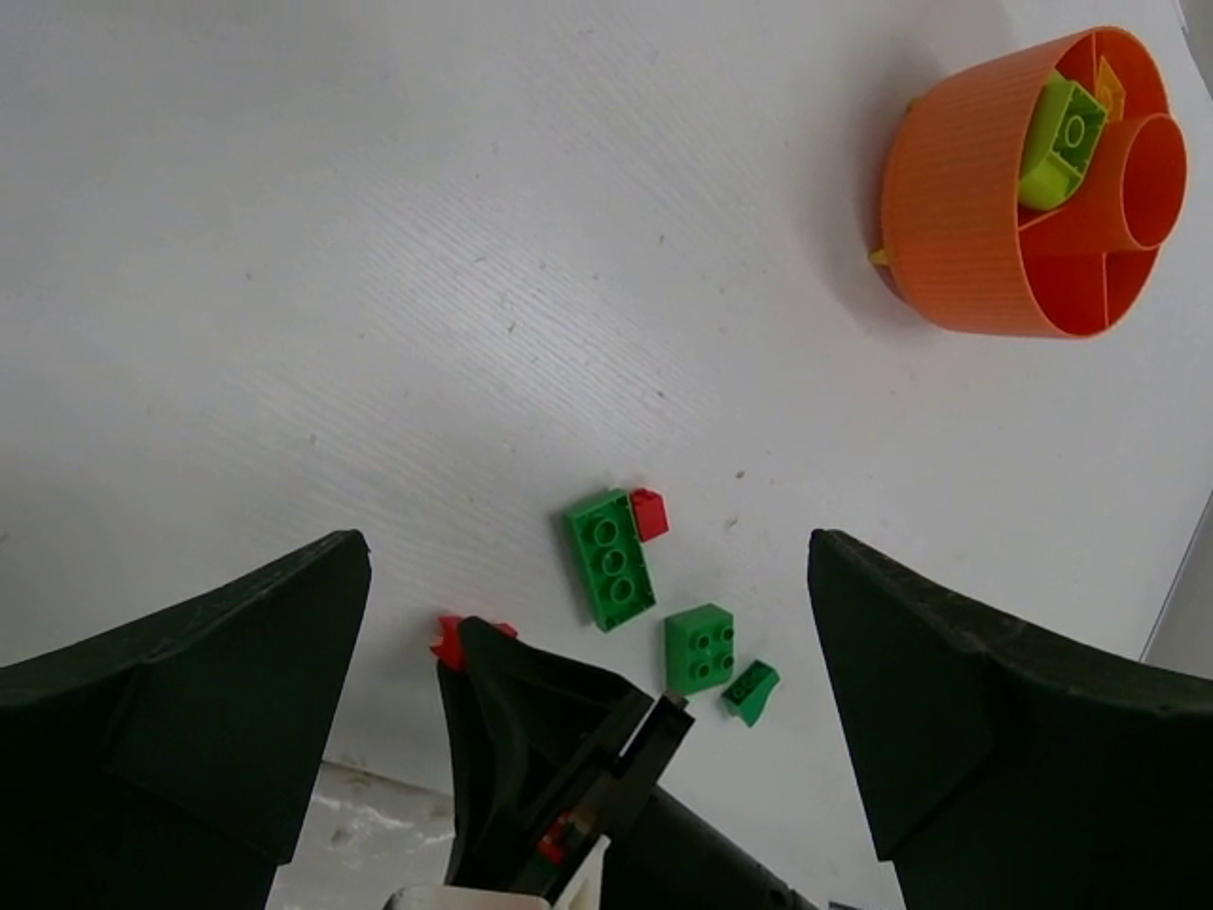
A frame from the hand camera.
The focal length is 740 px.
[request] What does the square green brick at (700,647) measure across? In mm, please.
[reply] The real width of the square green brick at (700,647) is roughly 37 mm.
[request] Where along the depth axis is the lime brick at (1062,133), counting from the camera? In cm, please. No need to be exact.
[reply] The distance from the camera to the lime brick at (1062,133) is 33 cm.
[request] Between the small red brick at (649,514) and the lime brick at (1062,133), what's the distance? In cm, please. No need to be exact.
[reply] A straight line from the small red brick at (649,514) to the lime brick at (1062,133) would be 26 cm long.
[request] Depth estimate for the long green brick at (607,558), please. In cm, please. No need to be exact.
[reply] Seen from the camera, the long green brick at (607,558) lies at a depth of 36 cm.
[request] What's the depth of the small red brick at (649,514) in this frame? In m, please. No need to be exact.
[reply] The small red brick at (649,514) is at a depth of 0.36 m.
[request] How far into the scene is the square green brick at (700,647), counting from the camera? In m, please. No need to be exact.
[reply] The square green brick at (700,647) appears at a camera distance of 0.38 m.
